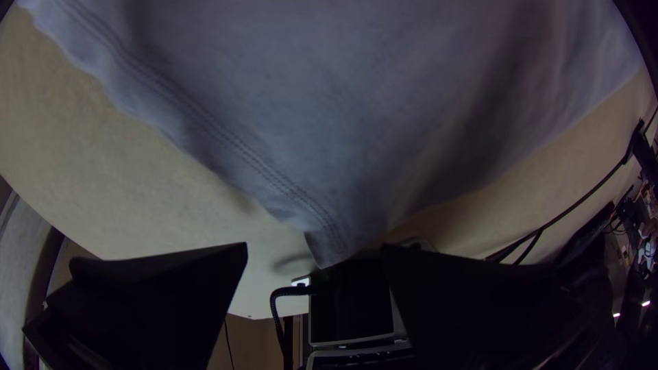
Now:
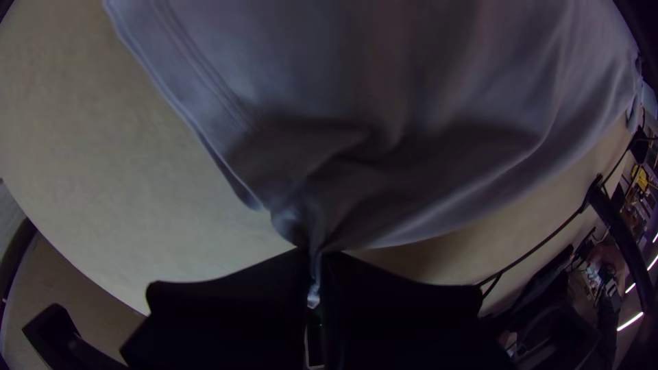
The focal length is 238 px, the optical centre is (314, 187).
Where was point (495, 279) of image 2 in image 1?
[536, 236]
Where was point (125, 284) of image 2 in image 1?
hidden
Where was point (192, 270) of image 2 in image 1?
[177, 240]
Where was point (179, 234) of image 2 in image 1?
[150, 202]
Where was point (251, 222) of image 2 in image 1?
[206, 177]
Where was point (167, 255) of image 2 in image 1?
[150, 226]
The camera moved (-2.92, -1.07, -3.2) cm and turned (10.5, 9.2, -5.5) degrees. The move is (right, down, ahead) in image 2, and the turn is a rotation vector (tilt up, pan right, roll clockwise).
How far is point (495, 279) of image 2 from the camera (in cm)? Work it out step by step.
Match in image 1: (536, 236)
Lens distortion: too large to triangulate
Depth by eye ≈ 19.9 cm
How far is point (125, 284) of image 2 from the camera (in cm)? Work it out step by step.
Match in image 1: hidden, so can't triangulate
Depth by eye ≈ 16.9 cm
